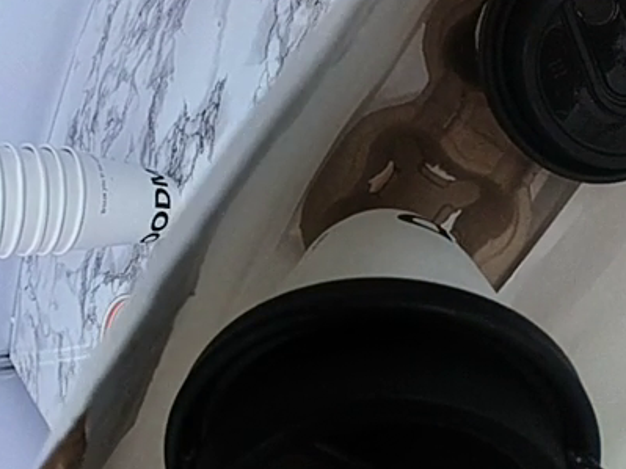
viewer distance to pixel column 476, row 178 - 11.3 inches
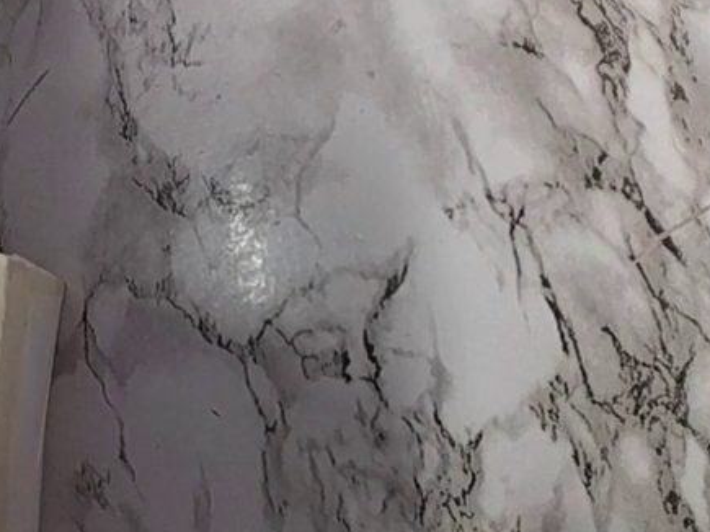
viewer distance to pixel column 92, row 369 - 6.0 inches
